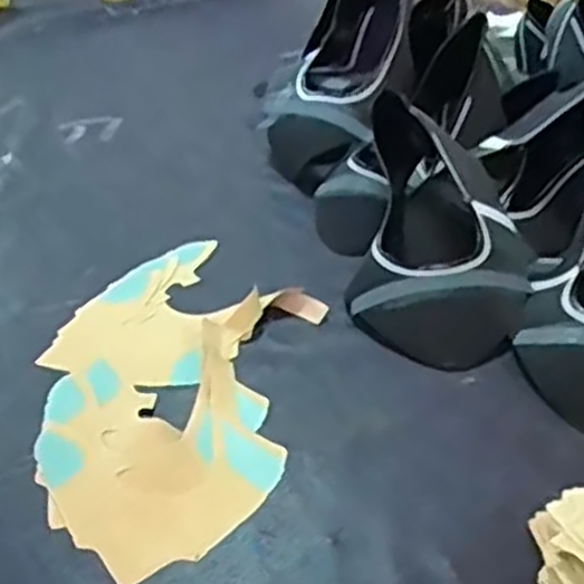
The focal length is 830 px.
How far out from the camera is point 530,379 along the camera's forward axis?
642 mm

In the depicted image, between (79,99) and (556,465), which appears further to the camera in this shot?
(79,99)

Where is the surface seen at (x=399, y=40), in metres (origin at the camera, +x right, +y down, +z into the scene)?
(0.108, -0.257, 0.920)

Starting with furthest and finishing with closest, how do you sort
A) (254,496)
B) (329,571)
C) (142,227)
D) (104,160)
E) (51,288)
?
(104,160)
(142,227)
(51,288)
(254,496)
(329,571)

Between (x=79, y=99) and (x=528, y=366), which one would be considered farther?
(x=79, y=99)

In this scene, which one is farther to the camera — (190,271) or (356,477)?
(190,271)

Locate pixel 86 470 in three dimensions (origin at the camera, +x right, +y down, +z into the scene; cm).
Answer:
(-13.8, 12.0, 53.7)

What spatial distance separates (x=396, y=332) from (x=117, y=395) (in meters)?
0.23

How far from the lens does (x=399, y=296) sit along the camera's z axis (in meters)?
0.69

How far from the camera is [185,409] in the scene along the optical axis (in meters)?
0.59

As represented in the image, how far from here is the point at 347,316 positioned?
70.4cm

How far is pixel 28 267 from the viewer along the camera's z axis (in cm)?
76.2

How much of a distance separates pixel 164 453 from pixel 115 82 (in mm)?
772

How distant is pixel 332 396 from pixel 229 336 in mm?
102

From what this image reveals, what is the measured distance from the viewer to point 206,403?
597 mm

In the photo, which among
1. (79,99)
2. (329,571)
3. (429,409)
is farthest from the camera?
(79,99)

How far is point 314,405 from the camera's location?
615mm

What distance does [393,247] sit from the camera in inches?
31.39

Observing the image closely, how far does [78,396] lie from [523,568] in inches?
13.19

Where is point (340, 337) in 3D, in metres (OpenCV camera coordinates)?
(0.039, 0.038, 0.687)

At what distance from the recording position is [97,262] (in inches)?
30.00

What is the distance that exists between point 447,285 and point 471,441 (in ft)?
0.51

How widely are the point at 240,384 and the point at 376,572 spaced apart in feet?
0.63
